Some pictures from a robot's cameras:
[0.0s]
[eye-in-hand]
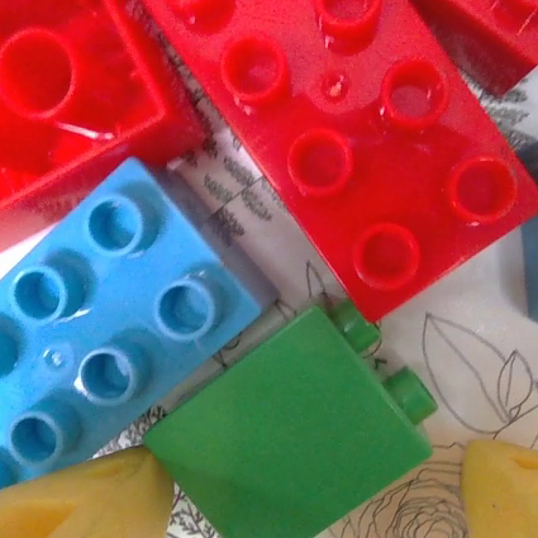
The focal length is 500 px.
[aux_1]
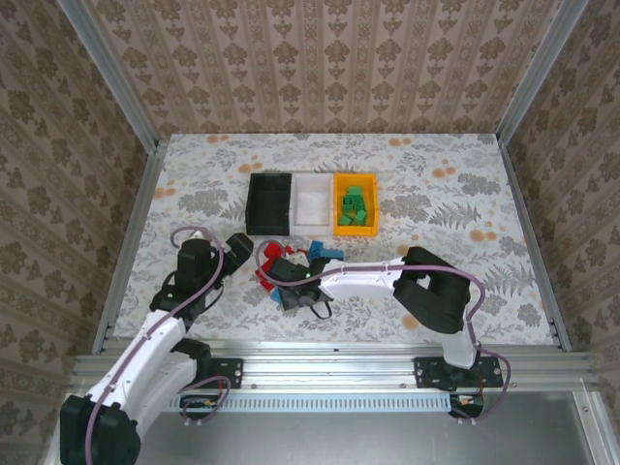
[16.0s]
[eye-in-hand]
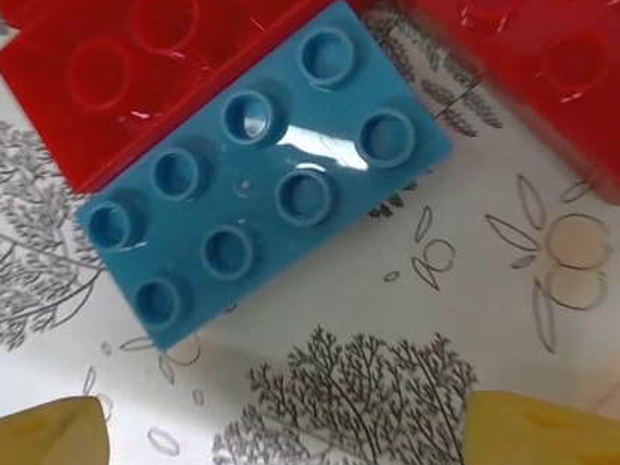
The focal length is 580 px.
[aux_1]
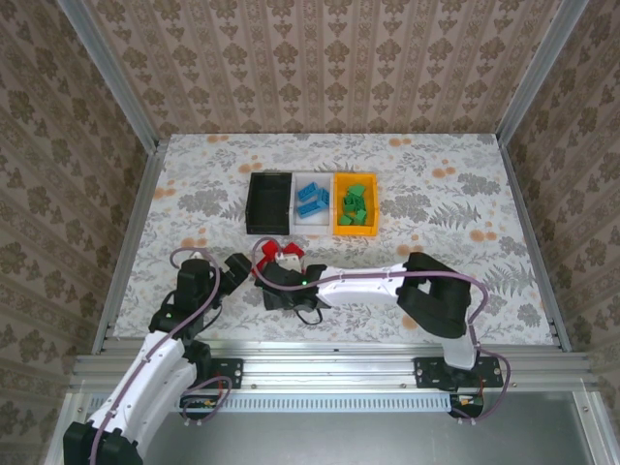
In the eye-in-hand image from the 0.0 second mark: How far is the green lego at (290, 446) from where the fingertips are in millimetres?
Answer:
13 mm
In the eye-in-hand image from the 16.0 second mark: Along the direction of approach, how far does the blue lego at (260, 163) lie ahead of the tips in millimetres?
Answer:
22 mm
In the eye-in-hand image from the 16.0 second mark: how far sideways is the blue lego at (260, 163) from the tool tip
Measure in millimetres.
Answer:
Left by 4 mm
